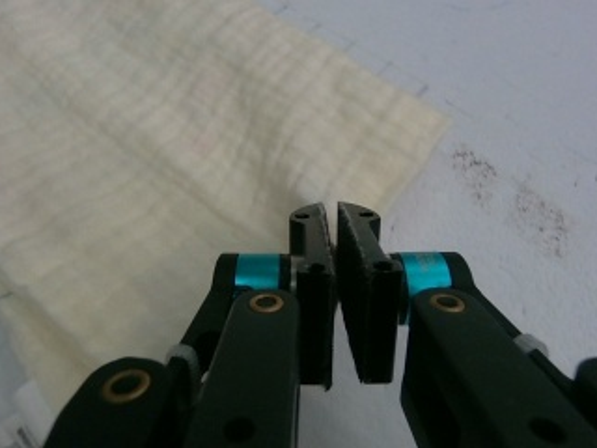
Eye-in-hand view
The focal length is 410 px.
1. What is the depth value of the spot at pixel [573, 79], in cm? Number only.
19.1
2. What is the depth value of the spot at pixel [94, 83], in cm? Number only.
15.4
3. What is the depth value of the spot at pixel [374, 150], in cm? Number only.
13.1
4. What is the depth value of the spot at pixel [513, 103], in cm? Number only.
17.7
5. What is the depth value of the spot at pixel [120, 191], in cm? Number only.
12.3
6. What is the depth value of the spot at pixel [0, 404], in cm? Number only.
10.1
